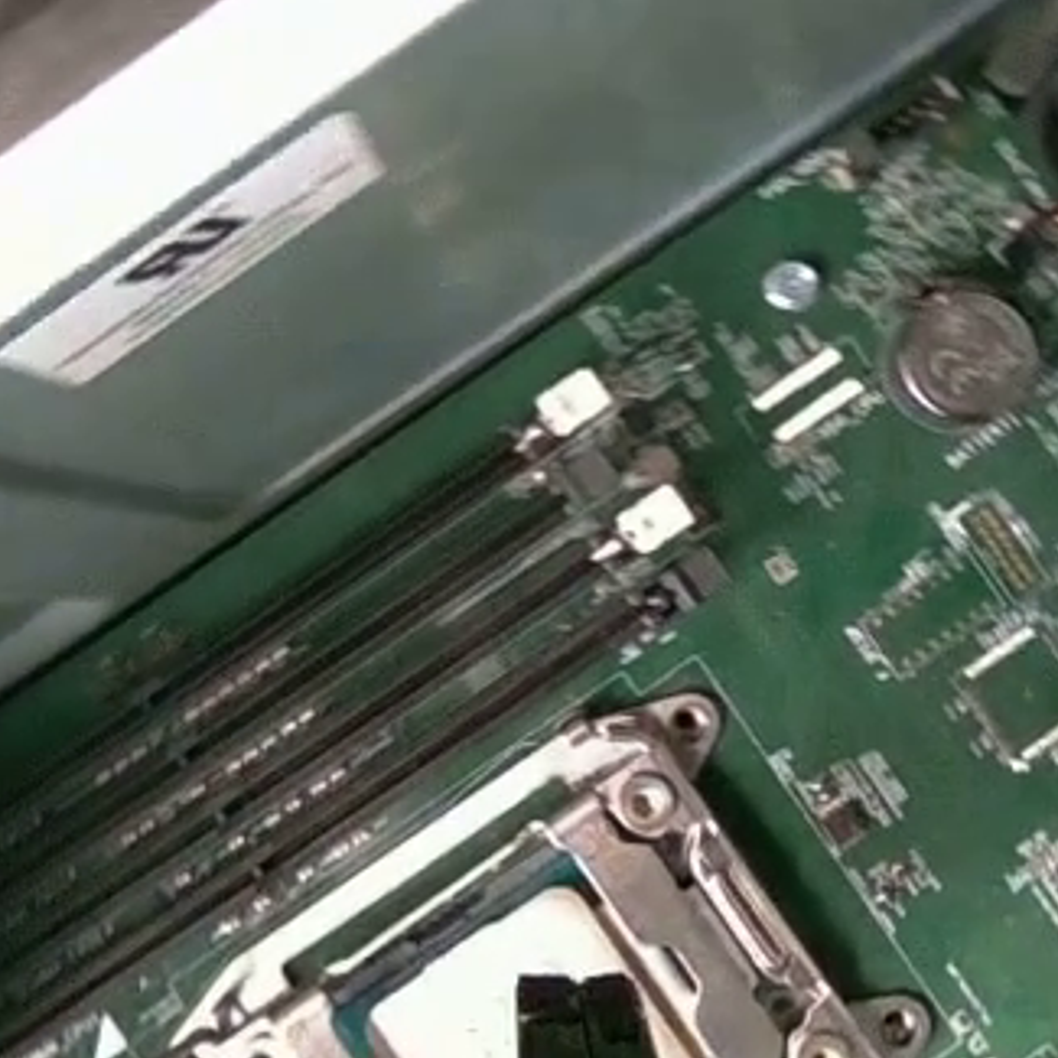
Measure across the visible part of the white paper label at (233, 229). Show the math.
Real span ≈ 3.0 cm
Opposite edges: (29, 374), (366, 135)
Span in the image = sqrt((366 - 29)^2 + (374 - 135)^2) = 413 px
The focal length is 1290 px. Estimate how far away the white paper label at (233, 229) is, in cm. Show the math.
Distance = focal length * real span / span in the image = 1290 * 3.0 / 413 = 9.4 cm
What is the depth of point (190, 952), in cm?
19.9
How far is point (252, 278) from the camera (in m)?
0.106
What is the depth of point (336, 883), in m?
0.198
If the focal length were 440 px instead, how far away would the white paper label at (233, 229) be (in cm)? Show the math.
Distance = focal length * real span / span in the image = 440 * 3.0 / 413 = 3.2 cm
